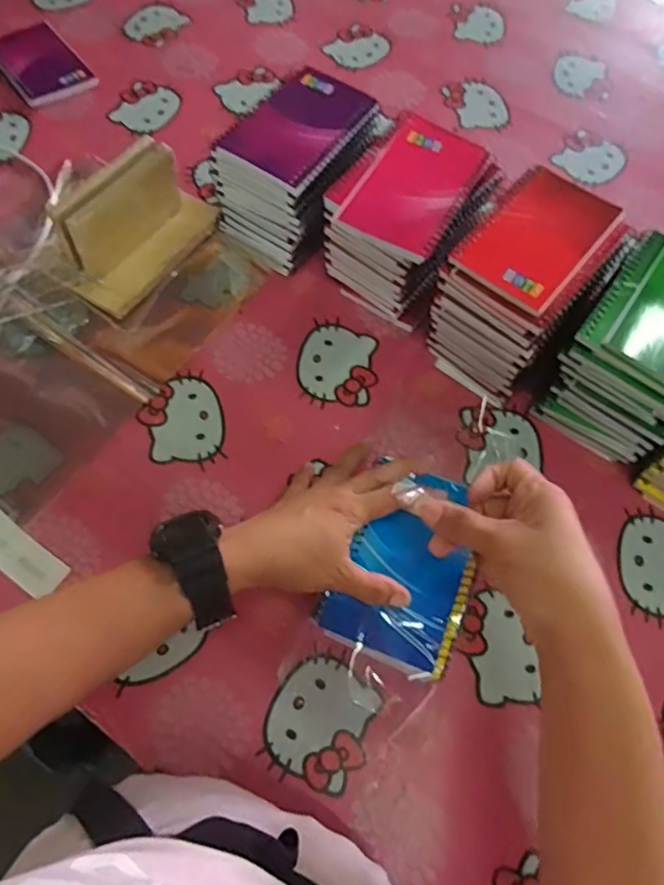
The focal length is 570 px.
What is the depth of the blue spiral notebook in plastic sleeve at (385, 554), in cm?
39.7
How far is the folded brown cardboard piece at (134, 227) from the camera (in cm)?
53.0
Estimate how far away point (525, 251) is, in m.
0.45
